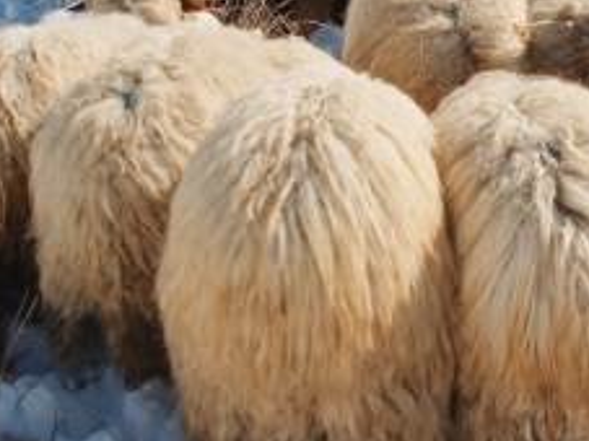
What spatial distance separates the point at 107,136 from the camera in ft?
12.1

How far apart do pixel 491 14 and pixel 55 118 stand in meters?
1.55

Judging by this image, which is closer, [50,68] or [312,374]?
[312,374]

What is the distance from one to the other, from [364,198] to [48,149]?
1002mm

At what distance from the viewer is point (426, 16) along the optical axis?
465cm

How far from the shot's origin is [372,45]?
189 inches

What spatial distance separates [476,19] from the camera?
4.57 m

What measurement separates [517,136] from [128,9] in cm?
210

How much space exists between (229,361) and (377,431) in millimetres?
405

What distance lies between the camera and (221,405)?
3.42m

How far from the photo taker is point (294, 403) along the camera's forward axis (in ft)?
11.0

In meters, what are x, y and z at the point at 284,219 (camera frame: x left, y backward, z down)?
(0.02, -3.18, 0.00)

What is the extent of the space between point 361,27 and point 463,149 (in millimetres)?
1542

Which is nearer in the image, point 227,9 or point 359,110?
point 359,110

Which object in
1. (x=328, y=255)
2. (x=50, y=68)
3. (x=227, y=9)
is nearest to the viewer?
(x=328, y=255)

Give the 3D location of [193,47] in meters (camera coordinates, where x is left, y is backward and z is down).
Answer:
(0.28, -3.99, -0.49)

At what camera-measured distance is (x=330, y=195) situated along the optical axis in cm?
319

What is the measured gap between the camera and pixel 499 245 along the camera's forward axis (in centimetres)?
321

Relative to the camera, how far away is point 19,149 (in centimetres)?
412

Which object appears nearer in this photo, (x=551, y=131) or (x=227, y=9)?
(x=551, y=131)

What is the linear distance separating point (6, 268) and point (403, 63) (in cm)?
141

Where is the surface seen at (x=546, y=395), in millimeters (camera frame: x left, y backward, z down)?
(-590, -3221, 415)

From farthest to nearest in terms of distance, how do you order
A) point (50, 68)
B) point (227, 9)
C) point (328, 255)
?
point (227, 9)
point (50, 68)
point (328, 255)
